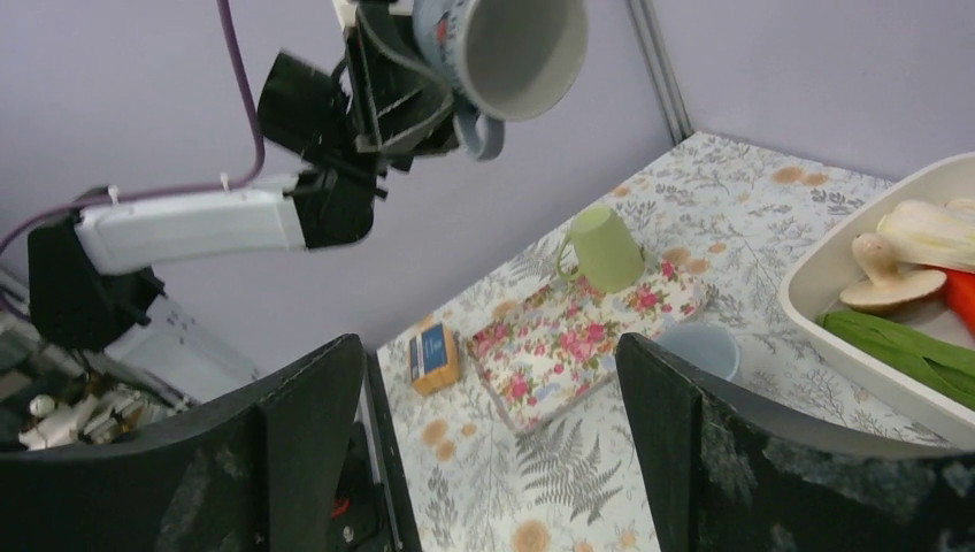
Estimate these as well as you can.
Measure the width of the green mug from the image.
Approximately 11.5 centimeters.

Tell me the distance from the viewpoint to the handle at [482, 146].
The camera is 28.4 centimeters from the handle at [482, 146].

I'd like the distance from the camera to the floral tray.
Maybe 67.3 centimeters.

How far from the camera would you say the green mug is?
Roughly 66.0 centimeters from the viewpoint.

